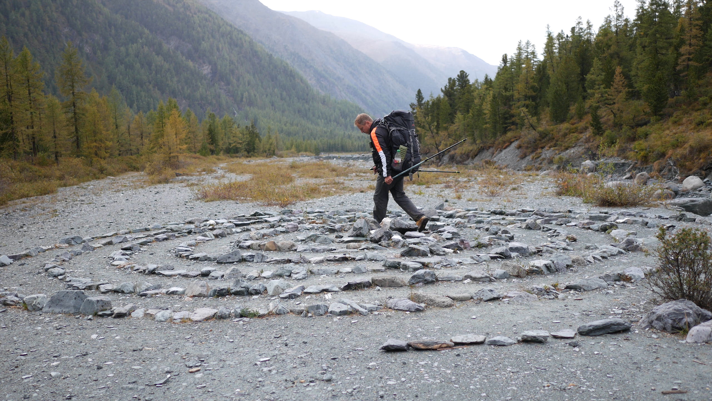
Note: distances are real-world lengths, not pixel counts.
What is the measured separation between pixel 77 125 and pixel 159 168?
16241 mm

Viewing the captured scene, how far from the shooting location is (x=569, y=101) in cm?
5734

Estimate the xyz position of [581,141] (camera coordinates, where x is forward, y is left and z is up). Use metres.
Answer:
(46.00, -27.65, 7.24)

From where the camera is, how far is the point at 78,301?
5715mm

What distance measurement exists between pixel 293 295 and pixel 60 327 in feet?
10.4

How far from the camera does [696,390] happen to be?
289 centimetres

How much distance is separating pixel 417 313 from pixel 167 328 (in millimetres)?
3362

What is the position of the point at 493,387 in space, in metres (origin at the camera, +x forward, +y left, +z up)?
(3.21, -1.18, -1.61)

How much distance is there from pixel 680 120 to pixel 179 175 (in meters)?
51.1

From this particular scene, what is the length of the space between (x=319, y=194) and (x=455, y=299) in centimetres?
1708

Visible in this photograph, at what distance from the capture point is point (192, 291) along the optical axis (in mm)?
6391

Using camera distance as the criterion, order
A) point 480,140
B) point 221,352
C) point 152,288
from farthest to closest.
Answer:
point 480,140 → point 152,288 → point 221,352

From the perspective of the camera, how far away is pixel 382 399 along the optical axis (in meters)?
3.16

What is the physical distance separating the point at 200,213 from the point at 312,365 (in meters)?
13.6

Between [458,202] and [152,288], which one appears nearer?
[152,288]

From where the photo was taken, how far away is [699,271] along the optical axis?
4355mm

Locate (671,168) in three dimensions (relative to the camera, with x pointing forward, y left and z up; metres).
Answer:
(27.22, -22.93, 2.34)

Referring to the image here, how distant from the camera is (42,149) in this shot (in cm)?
5441

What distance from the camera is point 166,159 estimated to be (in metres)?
46.4

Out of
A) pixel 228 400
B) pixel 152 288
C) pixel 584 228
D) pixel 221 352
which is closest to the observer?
pixel 228 400

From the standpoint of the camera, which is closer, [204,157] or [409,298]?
[409,298]

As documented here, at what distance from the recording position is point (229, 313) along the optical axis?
5332 mm
